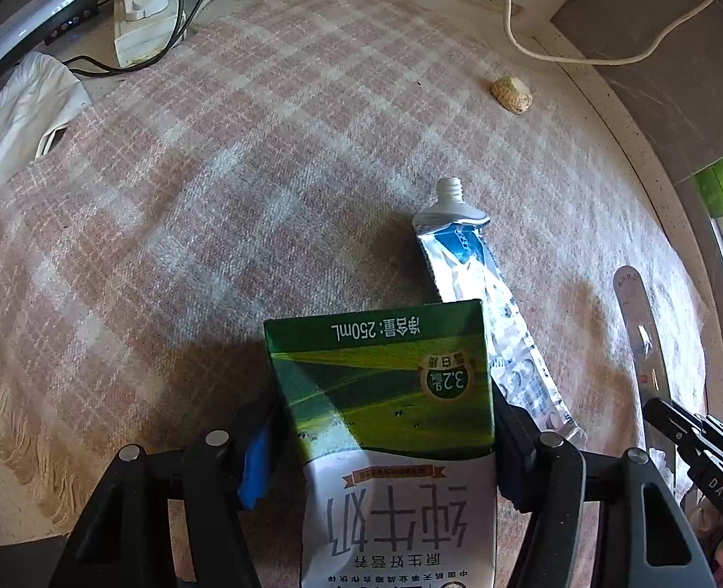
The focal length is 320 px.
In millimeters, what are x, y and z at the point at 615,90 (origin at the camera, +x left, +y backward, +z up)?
(-365, -285, 303)

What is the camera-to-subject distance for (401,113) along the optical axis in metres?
0.174

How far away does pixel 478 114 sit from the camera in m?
0.199

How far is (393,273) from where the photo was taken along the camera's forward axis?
0.145m

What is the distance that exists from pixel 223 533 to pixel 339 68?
0.754ft

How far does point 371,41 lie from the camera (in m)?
0.189

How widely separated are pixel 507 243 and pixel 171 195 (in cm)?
17.8

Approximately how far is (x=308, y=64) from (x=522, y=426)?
219 millimetres

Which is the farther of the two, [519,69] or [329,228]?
[519,69]

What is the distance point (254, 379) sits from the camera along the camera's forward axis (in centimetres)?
11.6

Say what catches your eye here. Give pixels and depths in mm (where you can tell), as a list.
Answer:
- green-and-white milk carton (391, 423): 81 mm
- flattened toothpaste tube (485, 298)
- pink plaid cloth (199, 200): 125 mm

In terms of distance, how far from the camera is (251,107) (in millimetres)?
145

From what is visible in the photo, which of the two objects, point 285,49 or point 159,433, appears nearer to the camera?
point 159,433

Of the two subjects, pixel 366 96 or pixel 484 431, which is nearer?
pixel 484 431

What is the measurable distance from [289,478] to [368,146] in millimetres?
163

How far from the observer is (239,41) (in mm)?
155

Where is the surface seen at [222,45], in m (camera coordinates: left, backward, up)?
(0.096, -0.151, 0.165)

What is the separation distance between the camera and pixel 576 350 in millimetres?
168
